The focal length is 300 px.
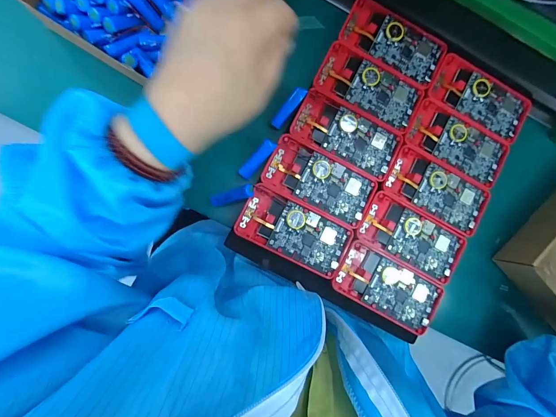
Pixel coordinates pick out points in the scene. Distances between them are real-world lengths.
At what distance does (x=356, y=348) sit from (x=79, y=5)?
0.41 meters

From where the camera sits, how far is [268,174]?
332mm

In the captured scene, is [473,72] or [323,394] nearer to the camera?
[323,394]

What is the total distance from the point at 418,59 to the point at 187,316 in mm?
369

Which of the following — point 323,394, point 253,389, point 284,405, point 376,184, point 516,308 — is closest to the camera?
point 284,405

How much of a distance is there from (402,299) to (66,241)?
0.33 m

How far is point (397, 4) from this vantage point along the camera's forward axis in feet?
1.37

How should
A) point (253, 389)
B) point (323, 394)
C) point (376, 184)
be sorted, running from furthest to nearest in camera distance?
1. point (376, 184)
2. point (323, 394)
3. point (253, 389)

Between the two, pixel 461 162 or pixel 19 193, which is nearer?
pixel 19 193

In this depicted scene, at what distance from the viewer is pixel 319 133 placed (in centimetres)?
33.5

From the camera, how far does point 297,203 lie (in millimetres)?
328

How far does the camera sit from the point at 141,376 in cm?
17.0

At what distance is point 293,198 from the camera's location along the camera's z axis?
327 mm

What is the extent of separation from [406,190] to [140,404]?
0.32 metres

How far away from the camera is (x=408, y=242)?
339 millimetres

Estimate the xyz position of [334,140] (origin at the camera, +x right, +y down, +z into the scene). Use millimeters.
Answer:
(64, -78, 335)

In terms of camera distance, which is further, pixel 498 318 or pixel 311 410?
pixel 498 318

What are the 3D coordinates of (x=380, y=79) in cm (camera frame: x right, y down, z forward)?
(12.0, -15.1, 34.1)

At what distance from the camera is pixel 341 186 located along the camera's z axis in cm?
33.4

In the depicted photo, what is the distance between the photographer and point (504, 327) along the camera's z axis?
379 millimetres

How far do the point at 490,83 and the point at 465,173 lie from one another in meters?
0.11

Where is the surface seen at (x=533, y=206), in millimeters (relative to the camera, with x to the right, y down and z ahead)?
(328, -2, 371)

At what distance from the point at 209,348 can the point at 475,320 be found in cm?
35.3
